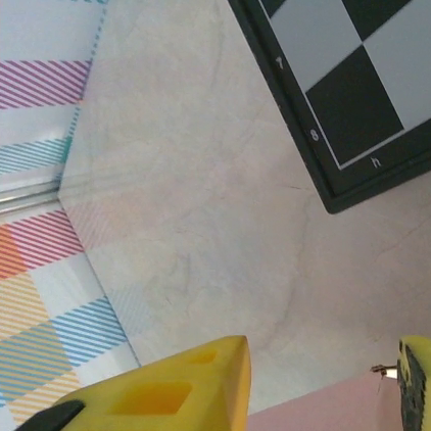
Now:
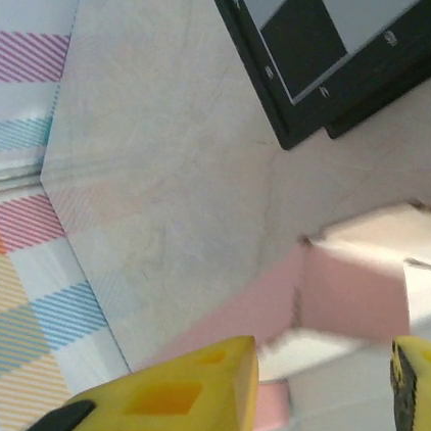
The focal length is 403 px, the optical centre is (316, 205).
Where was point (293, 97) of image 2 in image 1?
[341, 163]
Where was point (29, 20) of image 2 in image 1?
[50, 49]
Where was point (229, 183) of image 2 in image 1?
[259, 222]
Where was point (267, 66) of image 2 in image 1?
[312, 130]
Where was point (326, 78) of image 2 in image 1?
[378, 149]
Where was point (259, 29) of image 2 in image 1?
[305, 91]
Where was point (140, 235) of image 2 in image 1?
[163, 261]
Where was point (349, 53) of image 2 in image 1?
[406, 129]
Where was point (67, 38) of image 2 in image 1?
[88, 63]
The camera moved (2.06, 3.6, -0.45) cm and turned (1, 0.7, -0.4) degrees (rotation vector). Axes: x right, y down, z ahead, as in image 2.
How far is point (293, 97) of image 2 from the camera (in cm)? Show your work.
In image 1: (341, 163)
Lens distortion: small
With the camera's turn undone = (341, 163) rotated by (-1, -0.7, 0.4) degrees = (336, 170)
Disparity in y = 170 − 97 = 73 px
Pixels from centre = 170 − 205 = -35 px
Depth = (focal length × move down − pixels from centre × move ahead) / disparity = (403 × 3.6 − (-35) × (-0.45)) / 73 = (1450.8 − 15.75) / 73 = 1435.05 / 73 = 19.7 cm
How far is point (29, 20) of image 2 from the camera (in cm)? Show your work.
In image 1: (50, 49)
Lens distortion: too large to triangulate
Depth by eye ≈ 41.6 cm
